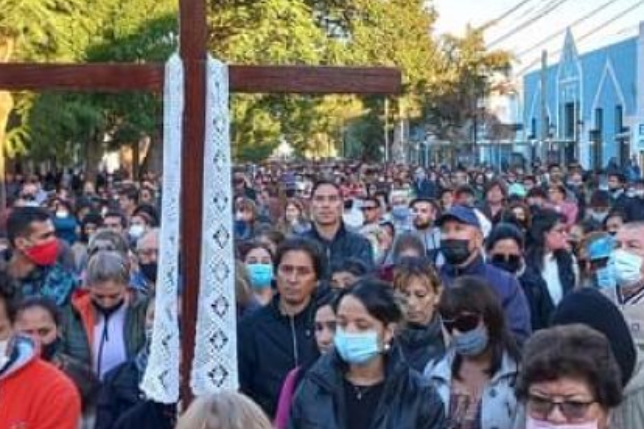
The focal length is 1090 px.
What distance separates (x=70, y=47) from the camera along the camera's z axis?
16.9 m

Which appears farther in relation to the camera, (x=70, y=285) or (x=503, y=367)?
(x=70, y=285)

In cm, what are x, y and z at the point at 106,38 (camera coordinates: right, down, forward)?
(-442, -362, 2223)

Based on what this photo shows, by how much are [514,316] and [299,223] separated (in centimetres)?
602

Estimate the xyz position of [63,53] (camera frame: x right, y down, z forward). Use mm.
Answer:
(-3950, -2456, 16518)

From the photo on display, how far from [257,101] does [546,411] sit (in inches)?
933

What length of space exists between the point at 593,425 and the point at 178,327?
1.53m

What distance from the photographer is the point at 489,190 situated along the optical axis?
13.2m

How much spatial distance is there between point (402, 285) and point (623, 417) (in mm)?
2031

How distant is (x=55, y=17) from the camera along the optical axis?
15674 mm

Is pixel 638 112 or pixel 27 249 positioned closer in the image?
pixel 27 249

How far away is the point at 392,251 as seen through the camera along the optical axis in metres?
7.50

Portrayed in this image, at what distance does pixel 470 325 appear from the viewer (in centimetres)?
435

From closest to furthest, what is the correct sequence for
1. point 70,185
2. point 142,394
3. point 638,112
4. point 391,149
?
point 142,394 → point 70,185 → point 638,112 → point 391,149

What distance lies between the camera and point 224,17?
25.1 metres

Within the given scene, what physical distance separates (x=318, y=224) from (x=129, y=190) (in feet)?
34.8

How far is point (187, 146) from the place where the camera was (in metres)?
3.91

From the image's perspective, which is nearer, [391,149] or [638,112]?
[638,112]

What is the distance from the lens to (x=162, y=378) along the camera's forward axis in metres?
3.82

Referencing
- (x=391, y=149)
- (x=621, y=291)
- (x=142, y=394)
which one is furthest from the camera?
(x=391, y=149)

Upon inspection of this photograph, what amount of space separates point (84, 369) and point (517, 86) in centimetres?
5423

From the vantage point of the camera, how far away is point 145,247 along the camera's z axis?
7326 mm

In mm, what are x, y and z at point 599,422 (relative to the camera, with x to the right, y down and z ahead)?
(762, 571, 3031)
